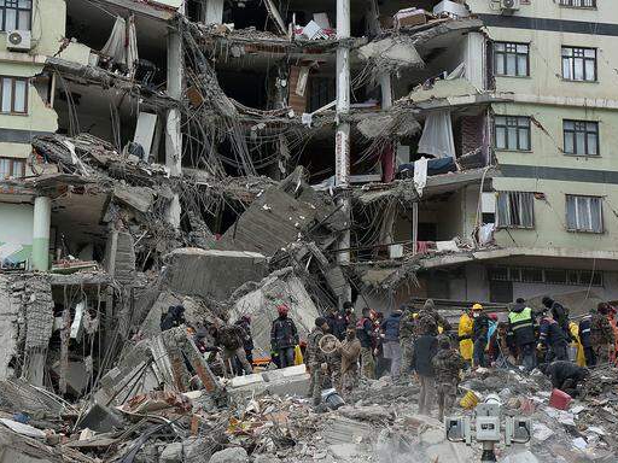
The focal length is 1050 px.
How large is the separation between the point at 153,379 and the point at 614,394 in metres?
9.35

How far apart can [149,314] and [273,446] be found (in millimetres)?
10416

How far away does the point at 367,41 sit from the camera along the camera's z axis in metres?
37.2

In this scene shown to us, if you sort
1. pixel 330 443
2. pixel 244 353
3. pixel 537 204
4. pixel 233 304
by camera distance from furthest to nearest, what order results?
1. pixel 537 204
2. pixel 233 304
3. pixel 244 353
4. pixel 330 443

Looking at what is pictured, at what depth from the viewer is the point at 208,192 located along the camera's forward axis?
1370 inches

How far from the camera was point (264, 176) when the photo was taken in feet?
119

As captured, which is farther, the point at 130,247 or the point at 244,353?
the point at 130,247

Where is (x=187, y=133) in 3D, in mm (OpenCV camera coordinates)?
(-4125, -3345, 35602)

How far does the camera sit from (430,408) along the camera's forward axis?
18216 millimetres

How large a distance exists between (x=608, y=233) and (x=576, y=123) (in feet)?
13.2

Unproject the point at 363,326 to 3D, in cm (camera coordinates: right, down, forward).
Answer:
(118, 204, 2262)

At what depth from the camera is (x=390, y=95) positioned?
122ft

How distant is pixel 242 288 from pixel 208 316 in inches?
66.2

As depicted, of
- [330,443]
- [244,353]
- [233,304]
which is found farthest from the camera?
[233,304]

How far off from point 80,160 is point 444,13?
14.2 meters

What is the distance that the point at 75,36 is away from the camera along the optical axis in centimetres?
3505

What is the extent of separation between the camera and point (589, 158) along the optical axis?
118 feet

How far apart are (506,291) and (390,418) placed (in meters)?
18.2

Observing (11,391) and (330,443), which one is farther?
(11,391)

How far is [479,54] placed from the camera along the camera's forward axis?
36160mm

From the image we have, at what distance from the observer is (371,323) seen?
2282 centimetres

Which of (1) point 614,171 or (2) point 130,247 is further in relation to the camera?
(1) point 614,171

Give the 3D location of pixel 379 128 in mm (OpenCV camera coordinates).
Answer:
(2417, -3533, 35890)
